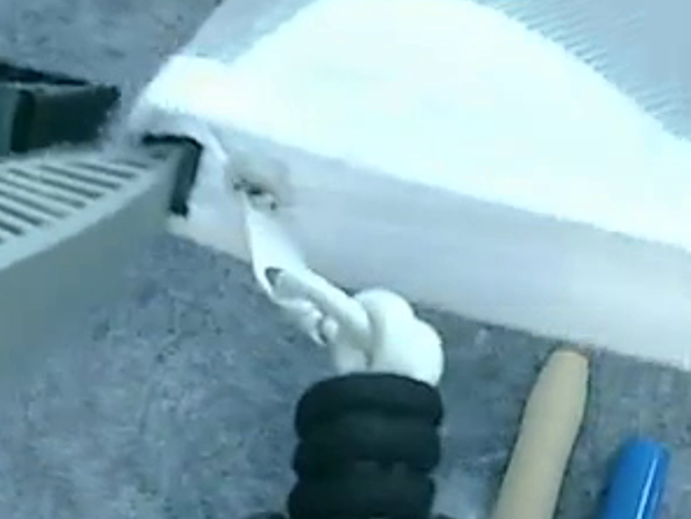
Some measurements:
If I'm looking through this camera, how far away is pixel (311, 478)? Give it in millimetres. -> 125 mm.
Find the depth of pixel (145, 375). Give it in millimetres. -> 234 mm.
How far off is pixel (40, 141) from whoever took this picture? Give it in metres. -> 0.184 m.
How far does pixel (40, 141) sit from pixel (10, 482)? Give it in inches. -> 3.3 in.
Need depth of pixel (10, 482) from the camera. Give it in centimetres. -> 22.8 cm.
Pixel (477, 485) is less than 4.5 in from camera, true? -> Nope.
